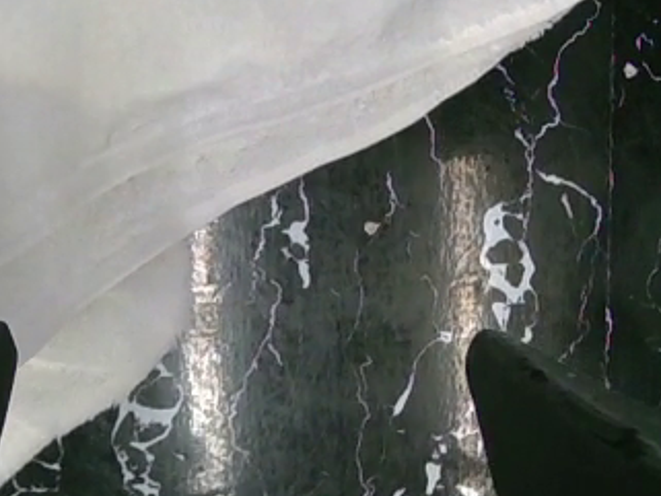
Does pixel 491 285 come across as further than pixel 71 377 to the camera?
Yes

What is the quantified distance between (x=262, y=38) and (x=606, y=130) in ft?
0.545

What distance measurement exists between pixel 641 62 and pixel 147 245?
230 millimetres

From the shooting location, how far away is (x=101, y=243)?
26.0 centimetres

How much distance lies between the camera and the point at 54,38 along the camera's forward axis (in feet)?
0.770

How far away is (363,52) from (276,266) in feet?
0.285

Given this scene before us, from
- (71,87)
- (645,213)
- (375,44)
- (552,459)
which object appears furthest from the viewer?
(645,213)

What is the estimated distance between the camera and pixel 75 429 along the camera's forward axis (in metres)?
0.292

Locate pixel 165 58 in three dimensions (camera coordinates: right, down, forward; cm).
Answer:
(-5.4, -6.2, 25.8)

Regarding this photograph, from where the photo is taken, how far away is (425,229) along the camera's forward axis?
0.333 metres

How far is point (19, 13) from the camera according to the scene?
8.98 inches

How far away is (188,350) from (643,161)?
0.707ft

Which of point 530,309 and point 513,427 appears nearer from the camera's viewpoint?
point 513,427

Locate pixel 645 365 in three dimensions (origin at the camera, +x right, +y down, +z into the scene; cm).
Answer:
(14.2, 5.3, 37.9)

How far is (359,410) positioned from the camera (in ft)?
1.089

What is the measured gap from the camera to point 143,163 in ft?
0.882

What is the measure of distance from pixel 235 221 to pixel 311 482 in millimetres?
112

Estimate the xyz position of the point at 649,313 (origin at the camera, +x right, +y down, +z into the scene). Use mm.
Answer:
(143, 30, 377)

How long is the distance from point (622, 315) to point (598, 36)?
12.3 cm

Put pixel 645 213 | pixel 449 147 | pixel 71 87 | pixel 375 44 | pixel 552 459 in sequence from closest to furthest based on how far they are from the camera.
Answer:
pixel 552 459
pixel 71 87
pixel 375 44
pixel 449 147
pixel 645 213

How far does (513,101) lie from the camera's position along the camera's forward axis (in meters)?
0.340

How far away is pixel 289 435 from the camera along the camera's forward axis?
322 mm

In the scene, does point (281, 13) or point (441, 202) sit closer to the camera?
point (281, 13)
